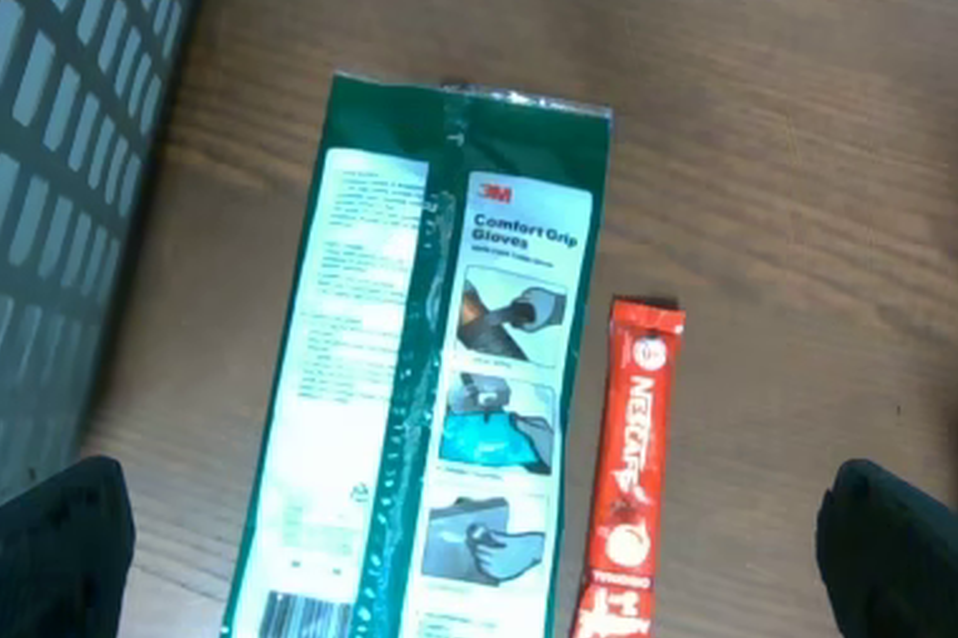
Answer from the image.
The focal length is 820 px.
How much reach is still needed along the approach axis to get level with the small orange-edged packet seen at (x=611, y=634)?
0.160 metres.
how much further does the gripper need to advance to be level with the long green glove package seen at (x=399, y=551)
0.174 metres.
If the end effector should aim straight at the small orange-edged packet, what in-plane move is needed?
0.060 metres right; 0.238 metres down.
Quick one: lateral offset from the jaws to the long green glove package?
0.029 metres left.
In the tool frame, what's the up-or-down component of the offset to the long green glove package from the tool axis?
0.204 metres down.
